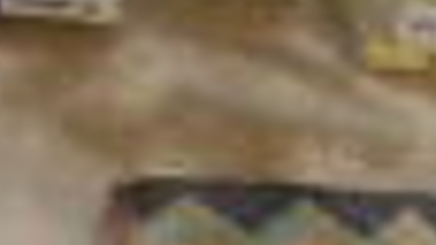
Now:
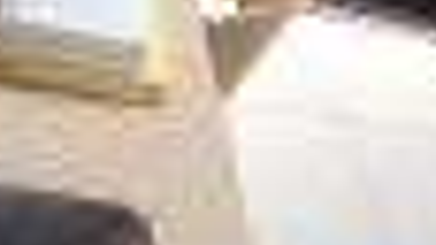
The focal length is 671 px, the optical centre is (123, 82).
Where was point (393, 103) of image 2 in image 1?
out of view
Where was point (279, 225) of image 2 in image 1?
out of view
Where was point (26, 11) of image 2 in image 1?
out of view
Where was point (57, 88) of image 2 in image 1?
out of view
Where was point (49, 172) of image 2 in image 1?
out of view
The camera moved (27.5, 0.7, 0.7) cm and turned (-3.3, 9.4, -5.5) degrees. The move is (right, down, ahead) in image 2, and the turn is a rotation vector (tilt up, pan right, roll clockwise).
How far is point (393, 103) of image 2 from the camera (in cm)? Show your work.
Same point in image 1: out of view, so can't triangulate
Depth: about 179.1 cm
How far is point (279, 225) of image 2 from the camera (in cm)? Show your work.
Same point in image 1: out of view, so can't triangulate
Depth: about 135.7 cm
